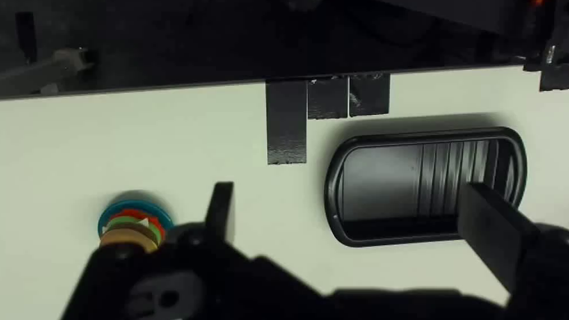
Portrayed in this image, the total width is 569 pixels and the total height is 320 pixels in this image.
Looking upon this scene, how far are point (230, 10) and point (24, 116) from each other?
814mm

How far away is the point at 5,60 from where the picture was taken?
1.174 m

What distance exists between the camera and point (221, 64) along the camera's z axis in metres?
1.243

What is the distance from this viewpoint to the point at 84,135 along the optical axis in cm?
50.8

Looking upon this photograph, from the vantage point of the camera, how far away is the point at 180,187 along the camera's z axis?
545 millimetres

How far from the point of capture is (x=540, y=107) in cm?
55.2

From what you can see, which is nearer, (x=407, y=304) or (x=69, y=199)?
(x=407, y=304)

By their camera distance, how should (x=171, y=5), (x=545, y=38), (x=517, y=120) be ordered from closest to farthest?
(x=545, y=38) → (x=517, y=120) → (x=171, y=5)

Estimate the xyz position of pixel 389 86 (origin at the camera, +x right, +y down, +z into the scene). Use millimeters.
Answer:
(129, -92, 523)

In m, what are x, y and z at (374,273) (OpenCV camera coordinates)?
(0.130, 0.165, 0.624)

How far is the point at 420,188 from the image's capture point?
57.2 cm

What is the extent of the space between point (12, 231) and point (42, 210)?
0.054 metres

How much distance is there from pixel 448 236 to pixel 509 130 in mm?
158

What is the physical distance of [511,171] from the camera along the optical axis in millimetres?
559

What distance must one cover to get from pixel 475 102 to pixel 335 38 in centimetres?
76.7

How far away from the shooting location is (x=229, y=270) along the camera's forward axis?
0.096 m

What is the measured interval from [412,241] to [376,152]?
0.438ft

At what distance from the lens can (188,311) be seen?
0.117 m

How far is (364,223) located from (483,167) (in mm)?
173

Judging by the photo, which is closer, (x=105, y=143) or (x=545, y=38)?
(x=545, y=38)

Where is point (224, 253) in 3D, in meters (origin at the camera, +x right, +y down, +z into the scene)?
(-0.016, 0.024, 0.109)

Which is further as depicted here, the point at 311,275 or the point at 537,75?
the point at 311,275

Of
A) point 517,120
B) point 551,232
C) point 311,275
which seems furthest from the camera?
point 311,275
